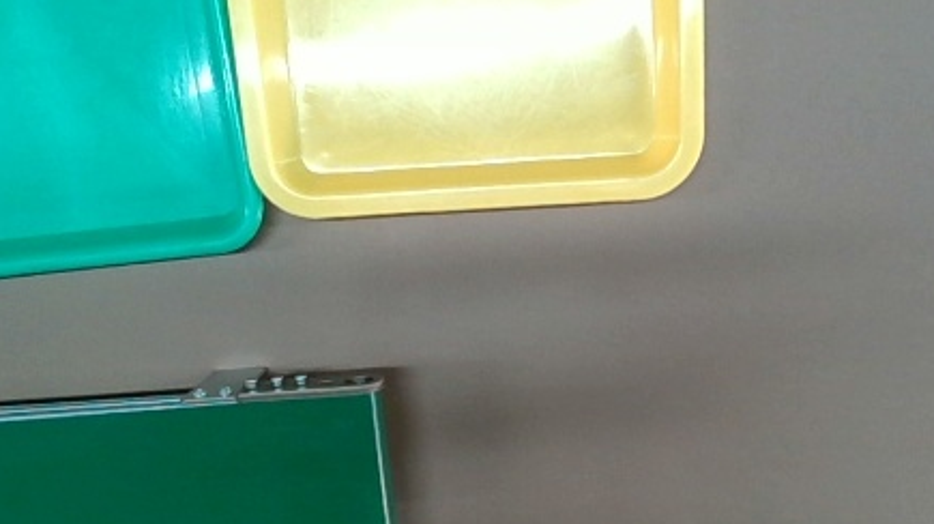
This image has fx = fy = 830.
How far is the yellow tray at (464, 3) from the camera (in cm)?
46.6
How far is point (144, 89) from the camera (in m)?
0.50
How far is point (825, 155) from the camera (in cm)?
50.8
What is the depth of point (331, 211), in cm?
49.2
